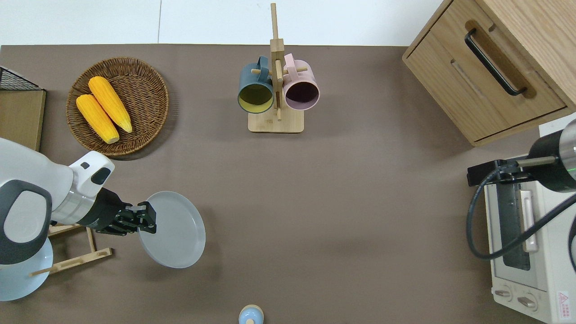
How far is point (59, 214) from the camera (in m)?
0.498
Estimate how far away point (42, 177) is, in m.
0.459
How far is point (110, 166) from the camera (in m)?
0.542
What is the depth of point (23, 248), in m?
0.405
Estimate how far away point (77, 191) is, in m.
0.504
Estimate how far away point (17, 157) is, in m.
0.435
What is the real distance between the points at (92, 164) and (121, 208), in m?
0.100
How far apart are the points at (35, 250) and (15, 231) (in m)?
0.043
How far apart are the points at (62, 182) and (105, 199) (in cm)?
8.4
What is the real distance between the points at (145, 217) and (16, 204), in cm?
23.4
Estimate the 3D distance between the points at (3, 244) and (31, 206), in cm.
5.5
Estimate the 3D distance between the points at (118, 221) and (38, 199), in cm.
18.0
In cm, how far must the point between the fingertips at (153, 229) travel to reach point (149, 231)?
1.0
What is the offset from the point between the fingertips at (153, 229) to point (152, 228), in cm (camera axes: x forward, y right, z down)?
-1.8, 0.7, -0.6
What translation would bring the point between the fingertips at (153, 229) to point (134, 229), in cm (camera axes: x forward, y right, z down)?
-4.2, -2.2, -0.8
